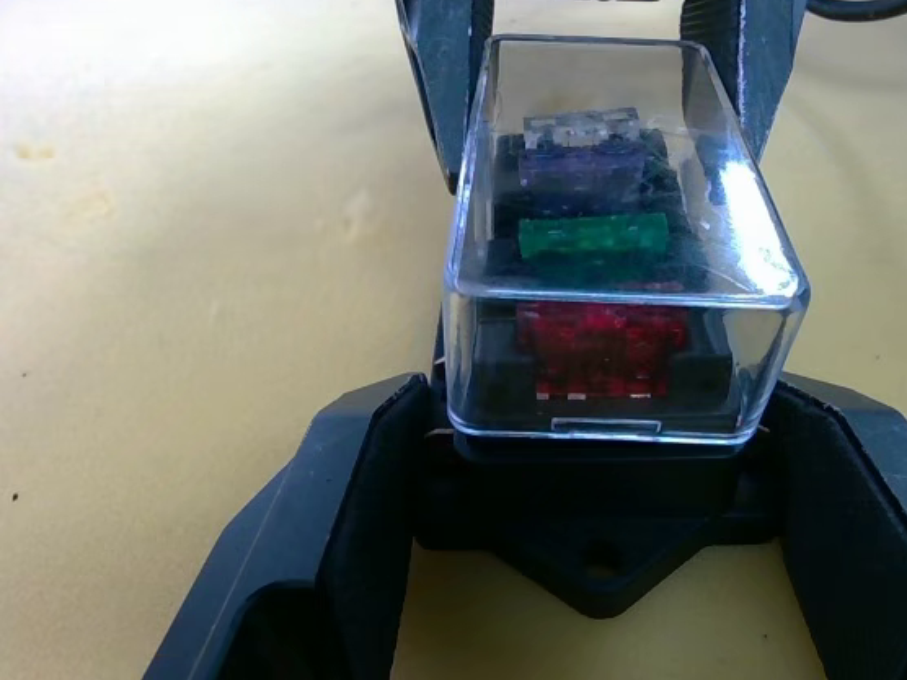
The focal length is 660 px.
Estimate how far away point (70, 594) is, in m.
0.092
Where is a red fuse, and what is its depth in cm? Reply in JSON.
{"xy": [596, 349], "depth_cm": 8.0}
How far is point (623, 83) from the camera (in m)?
0.103
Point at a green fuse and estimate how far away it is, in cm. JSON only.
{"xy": [640, 230], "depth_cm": 8.6}
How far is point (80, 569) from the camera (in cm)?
9.4
